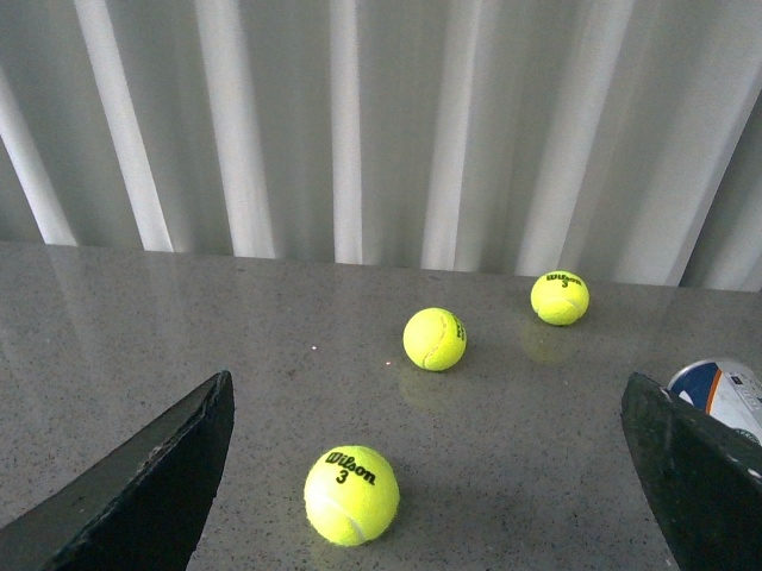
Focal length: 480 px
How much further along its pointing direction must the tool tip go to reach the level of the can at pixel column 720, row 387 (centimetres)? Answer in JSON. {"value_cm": 21.4}
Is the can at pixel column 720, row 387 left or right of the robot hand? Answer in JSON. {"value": "right"}
